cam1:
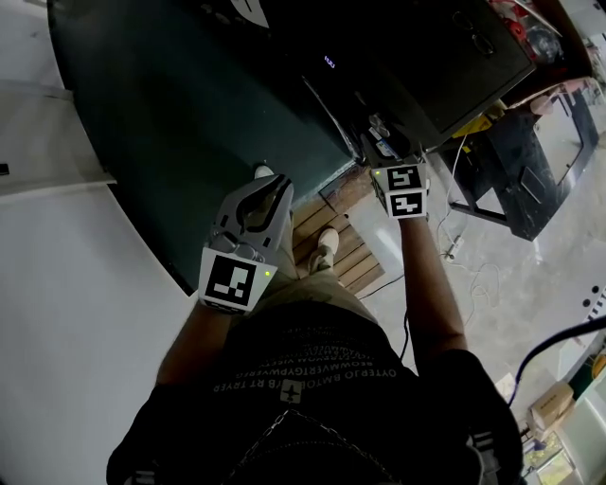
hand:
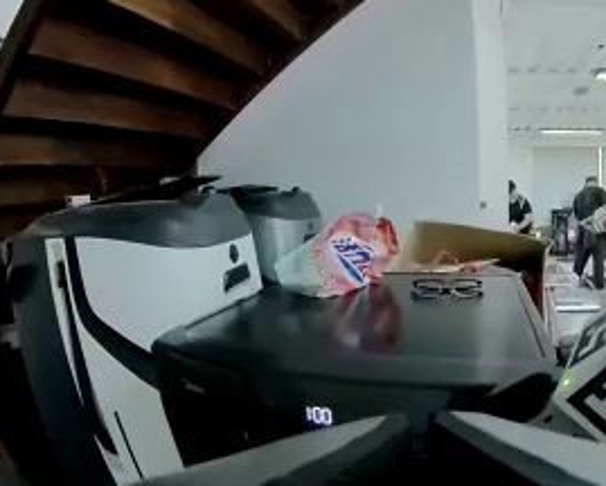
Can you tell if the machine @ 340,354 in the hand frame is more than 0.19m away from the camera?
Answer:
yes
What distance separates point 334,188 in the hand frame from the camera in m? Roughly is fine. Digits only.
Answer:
1.9
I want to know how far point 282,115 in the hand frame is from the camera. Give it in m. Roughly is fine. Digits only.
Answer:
1.9
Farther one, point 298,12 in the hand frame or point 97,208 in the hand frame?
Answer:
point 298,12 in the hand frame
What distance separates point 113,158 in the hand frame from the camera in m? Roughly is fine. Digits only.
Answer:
1.8
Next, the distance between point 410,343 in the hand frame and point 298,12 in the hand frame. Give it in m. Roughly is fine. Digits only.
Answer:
1.9
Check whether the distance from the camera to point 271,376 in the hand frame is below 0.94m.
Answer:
yes
